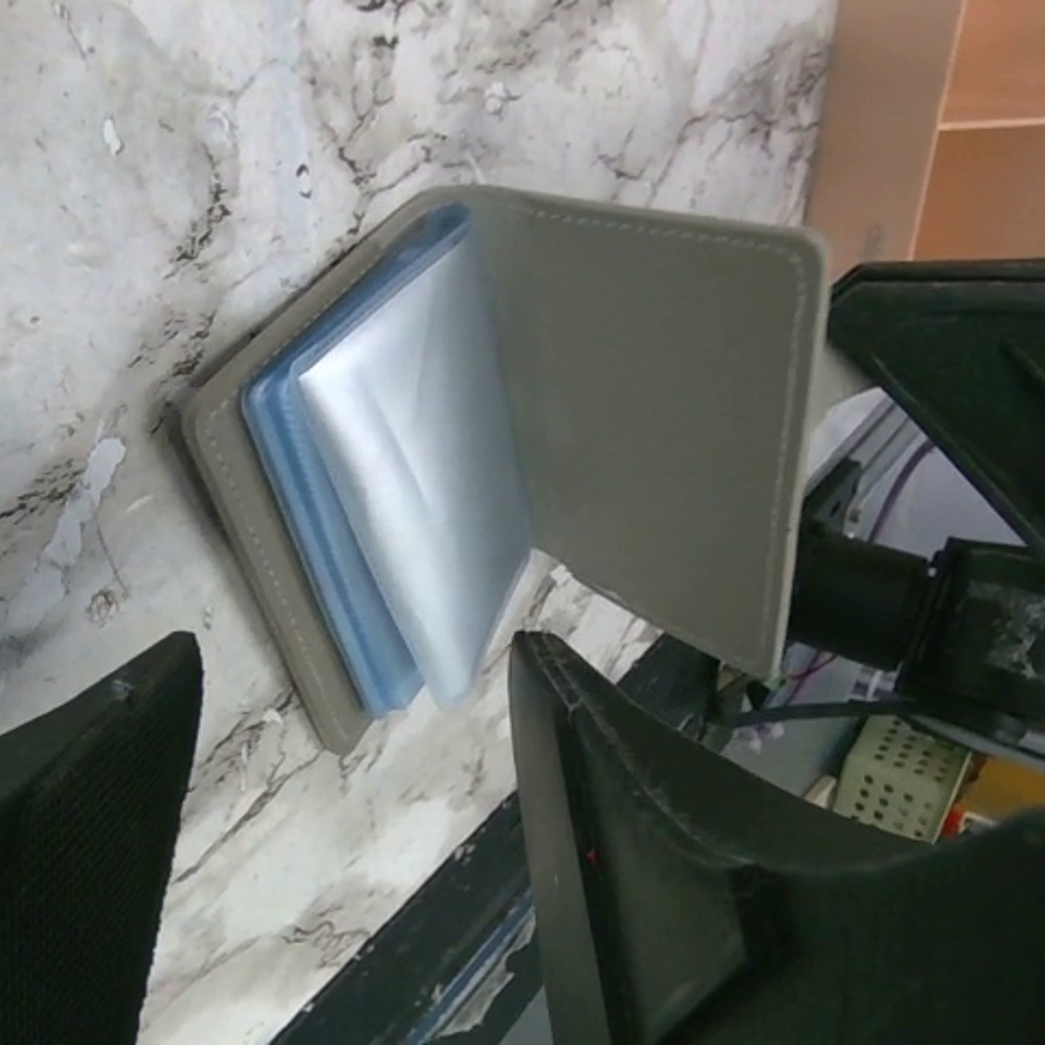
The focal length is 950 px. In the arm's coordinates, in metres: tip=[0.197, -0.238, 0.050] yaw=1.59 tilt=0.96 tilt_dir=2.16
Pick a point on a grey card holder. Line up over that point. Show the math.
Grey card holder: at (652, 310)
Where the gripper would land: (180, 575)
Offset right in the picture ≈ 0.068 m
Offset up in the picture ≈ 0.046 m
Picture right, in the arm's axes = (cos(yaw), sin(yaw)) = (cos(1.59), sin(1.59)) = (-0.019, 1.000)
Picture up, in the arm's axes = (-sin(yaw), cos(yaw)) = (-1.000, -0.019)
Move = offset right × picture right + offset up × picture up = 0.068 × (-0.019, 1.000) + 0.046 × (-1.000, -0.019) = (-0.047, 0.067) m
New position = tip + move = (0.197, -0.238) + (-0.047, 0.067) = (0.150, -0.171) m
Distance to move = √((-0.047)² + 0.067²) = 0.082 m
Lined up before moving (within 0.02 m)? 0.082 ≥ 0.02, so no
